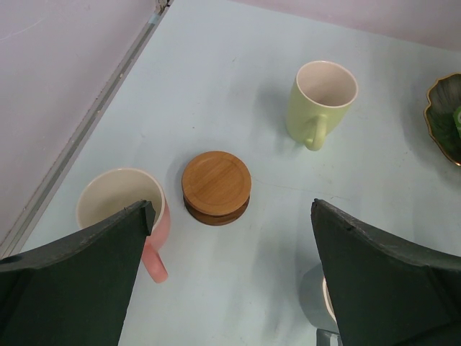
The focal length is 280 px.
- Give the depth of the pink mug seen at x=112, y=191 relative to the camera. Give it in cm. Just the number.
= 29.8
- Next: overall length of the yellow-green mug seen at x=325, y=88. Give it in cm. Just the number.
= 11.6
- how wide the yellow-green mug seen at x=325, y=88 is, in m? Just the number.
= 0.074
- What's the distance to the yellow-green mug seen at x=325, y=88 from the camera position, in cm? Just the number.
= 39.7
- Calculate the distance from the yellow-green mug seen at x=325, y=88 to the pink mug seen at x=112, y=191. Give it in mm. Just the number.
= 311
